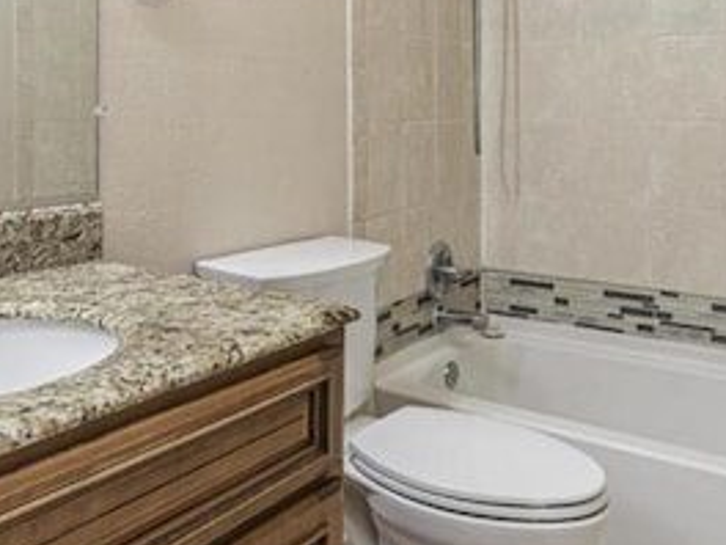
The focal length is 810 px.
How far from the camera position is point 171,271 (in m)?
1.54

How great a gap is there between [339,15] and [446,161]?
2.16ft

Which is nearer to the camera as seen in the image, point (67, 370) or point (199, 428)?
point (199, 428)

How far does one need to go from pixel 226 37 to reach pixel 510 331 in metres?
1.38

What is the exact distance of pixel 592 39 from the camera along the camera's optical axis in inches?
94.8

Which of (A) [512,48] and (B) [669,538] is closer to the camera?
(B) [669,538]

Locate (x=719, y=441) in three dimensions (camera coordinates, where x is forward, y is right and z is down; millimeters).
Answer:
(2294, 926, 426)

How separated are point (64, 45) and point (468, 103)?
1502 mm

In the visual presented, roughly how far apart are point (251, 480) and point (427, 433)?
0.78 meters

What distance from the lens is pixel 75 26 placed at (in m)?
1.29

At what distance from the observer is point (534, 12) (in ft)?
8.16

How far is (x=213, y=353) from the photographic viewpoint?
86 cm

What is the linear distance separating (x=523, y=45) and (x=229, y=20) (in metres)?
1.22

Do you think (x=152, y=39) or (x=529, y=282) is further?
(x=529, y=282)

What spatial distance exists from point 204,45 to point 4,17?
1.46 ft

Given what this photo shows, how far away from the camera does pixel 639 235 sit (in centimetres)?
244

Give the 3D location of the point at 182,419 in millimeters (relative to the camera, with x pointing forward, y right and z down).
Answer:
(825, -183, 143)

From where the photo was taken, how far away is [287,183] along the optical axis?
71.8 inches

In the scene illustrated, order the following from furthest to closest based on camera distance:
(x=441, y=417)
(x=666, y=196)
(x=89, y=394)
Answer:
(x=666, y=196) → (x=441, y=417) → (x=89, y=394)

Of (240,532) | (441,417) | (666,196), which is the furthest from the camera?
(666,196)

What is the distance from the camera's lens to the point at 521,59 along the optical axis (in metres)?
2.54

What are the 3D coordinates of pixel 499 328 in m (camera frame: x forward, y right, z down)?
(2.59, 0.41, 0.16)

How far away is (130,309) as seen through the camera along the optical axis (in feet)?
3.40
